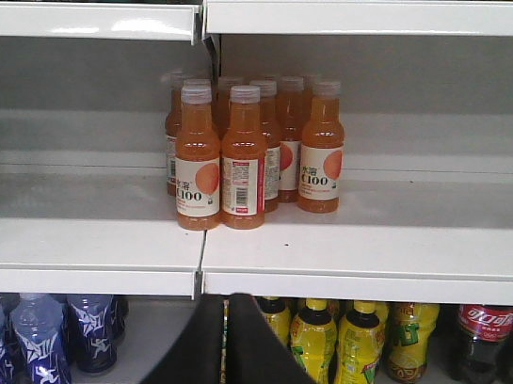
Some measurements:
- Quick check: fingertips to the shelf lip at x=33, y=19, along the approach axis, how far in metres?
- Looks like 0.386m.
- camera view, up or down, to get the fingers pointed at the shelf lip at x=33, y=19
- Shift up.
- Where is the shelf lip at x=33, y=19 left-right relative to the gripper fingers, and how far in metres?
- Should be 0.179m left.
